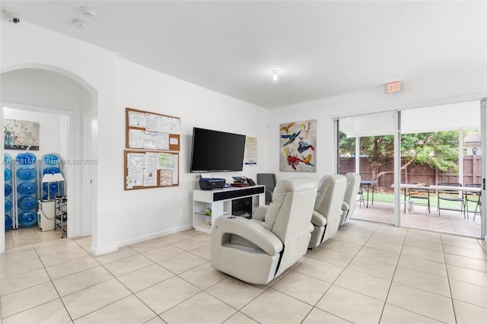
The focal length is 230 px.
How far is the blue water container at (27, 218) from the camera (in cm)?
444.1
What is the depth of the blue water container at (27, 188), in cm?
445.5
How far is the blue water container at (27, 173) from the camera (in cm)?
439.5
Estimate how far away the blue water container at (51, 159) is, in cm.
472.7
